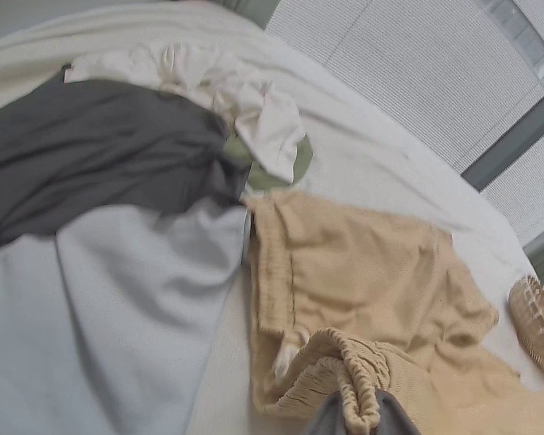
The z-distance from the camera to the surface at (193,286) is 0.185 meters.
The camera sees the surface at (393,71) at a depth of 1.034 meters.
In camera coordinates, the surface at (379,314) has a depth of 0.226 meters.
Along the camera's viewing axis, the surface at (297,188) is 0.352 meters out.
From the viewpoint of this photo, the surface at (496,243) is 0.662 meters away.
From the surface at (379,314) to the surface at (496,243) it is 0.785 meters.
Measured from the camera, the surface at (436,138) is 1.154 meters away.
